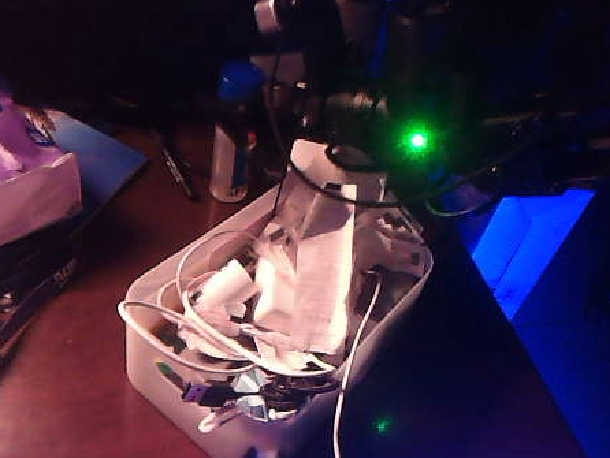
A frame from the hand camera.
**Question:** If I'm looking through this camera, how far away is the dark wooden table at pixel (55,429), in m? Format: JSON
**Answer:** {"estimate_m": 0.446}

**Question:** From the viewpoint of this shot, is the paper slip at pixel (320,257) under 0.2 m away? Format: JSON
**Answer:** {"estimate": false}

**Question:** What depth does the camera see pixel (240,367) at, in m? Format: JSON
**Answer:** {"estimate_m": 0.428}

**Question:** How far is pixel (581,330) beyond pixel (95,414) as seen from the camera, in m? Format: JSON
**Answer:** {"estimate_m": 1.191}

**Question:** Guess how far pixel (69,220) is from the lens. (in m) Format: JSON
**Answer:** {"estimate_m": 0.569}

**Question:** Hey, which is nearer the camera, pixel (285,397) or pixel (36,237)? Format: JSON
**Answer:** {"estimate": "pixel (285,397)"}

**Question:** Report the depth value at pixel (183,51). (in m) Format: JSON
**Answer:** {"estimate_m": 0.810}

